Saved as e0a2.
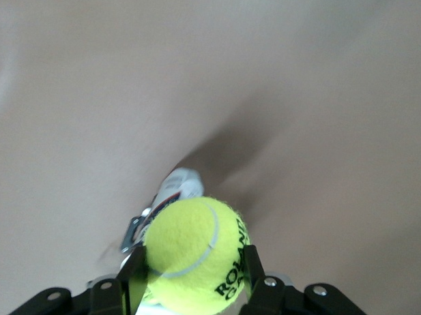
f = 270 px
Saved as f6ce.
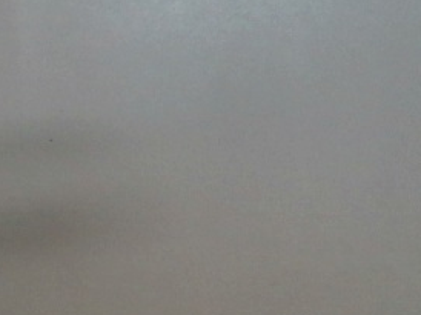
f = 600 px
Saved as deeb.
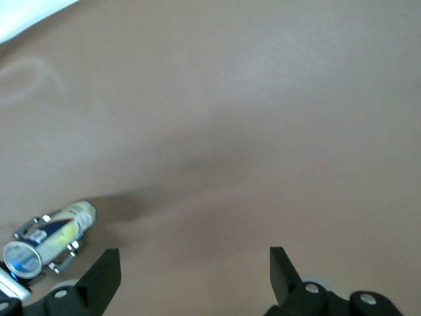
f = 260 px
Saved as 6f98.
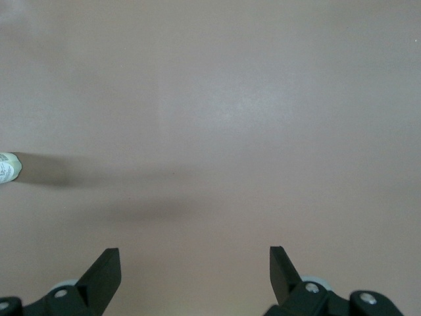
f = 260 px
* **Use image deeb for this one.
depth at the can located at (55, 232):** 21.0 inches
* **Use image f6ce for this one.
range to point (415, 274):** 28.4 inches
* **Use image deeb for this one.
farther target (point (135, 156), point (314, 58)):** Point (135, 156)
